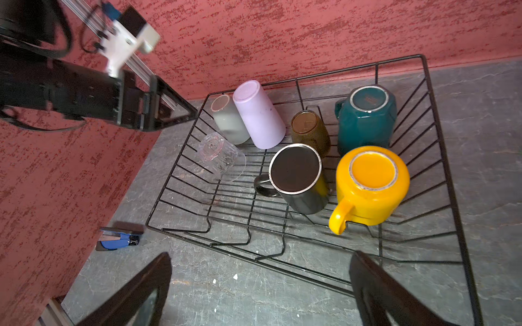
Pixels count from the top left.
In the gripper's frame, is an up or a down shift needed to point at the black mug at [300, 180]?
down
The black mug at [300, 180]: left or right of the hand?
right
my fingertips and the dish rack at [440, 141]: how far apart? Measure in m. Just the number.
0.263
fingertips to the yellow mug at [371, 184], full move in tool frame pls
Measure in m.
0.137 right, 0.036 down, 0.118 forward
